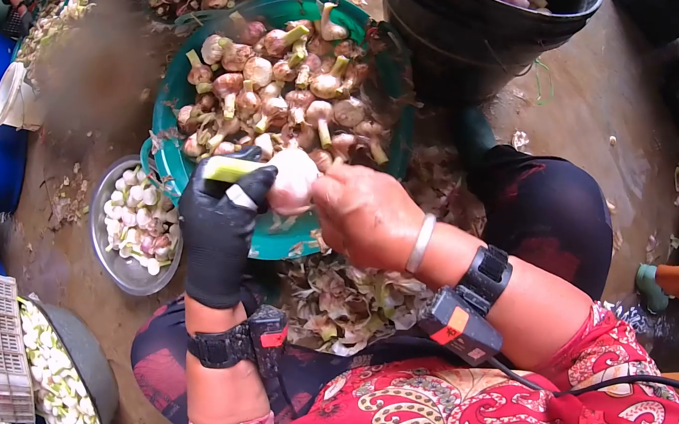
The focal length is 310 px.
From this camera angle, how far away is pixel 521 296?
0.208m

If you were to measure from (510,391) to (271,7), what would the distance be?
0.732 metres

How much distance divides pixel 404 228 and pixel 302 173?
0.107 m

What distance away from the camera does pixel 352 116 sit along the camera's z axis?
1.821 feet

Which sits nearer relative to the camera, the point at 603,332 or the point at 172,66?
the point at 603,332

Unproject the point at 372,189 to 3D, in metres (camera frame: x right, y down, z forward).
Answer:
(0.027, -0.019, 0.249)

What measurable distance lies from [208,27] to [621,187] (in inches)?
44.76

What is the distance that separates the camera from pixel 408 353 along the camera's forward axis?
314 millimetres

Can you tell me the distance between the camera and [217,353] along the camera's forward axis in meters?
0.237

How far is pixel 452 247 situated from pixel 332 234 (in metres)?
0.104

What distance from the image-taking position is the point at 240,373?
250 millimetres

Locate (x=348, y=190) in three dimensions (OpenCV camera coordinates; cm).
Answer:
(0.7, -1.7, 24.7)

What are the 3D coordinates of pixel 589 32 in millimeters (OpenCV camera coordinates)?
(753, -544, 564)

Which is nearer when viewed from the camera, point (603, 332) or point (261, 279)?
point (603, 332)

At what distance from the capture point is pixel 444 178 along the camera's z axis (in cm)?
62.0

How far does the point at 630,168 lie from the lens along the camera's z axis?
572 mm

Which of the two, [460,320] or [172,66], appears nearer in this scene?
[460,320]

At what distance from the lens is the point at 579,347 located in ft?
0.568

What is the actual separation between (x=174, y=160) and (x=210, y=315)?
47.0 centimetres

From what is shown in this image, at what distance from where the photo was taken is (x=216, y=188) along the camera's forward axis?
9.80 inches

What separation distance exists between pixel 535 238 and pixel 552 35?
0.264m
